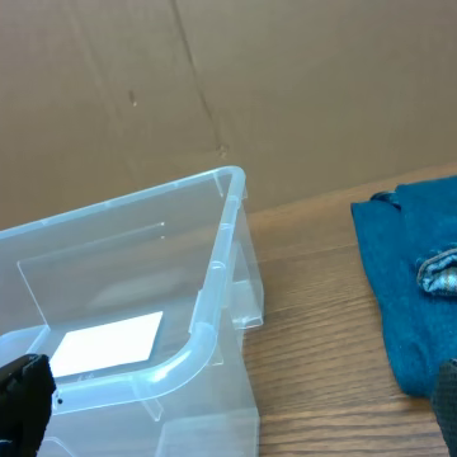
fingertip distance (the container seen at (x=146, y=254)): 0.383 m
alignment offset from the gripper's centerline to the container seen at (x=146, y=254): left 0.110 m and down 0.149 m
